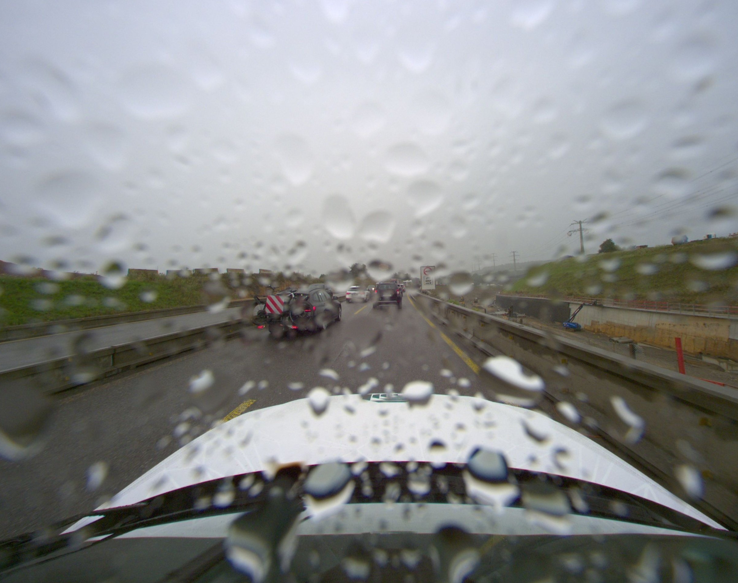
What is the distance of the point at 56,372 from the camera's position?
479cm

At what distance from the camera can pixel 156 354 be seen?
6610 mm

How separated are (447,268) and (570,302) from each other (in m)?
58.7

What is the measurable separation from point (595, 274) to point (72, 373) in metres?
94.3

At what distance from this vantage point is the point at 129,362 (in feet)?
19.5

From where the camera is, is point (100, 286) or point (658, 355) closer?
point (100, 286)

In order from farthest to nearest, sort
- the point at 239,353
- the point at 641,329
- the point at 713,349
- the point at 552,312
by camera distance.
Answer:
the point at 552,312, the point at 641,329, the point at 713,349, the point at 239,353

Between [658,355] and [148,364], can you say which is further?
[658,355]

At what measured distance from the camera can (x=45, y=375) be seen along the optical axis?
462 cm

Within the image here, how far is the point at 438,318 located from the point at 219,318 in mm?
19709

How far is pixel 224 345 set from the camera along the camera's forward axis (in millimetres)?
7801

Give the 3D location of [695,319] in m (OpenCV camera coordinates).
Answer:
(40.97, 3.46, 35.25)

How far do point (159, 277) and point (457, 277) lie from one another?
1168 inches

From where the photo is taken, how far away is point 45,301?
715 inches

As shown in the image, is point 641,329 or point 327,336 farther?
point 641,329

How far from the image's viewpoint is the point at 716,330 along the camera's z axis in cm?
3251

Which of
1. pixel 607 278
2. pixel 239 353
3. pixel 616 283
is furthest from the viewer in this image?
pixel 607 278

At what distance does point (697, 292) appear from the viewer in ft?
130

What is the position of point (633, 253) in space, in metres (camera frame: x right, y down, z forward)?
(69.62, -10.00, 74.23)

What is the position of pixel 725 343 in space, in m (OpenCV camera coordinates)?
(40.03, 5.75, 31.49)

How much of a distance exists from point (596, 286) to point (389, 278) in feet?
217

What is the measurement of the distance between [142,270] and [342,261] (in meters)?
24.6

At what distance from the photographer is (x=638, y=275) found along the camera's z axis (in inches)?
2229
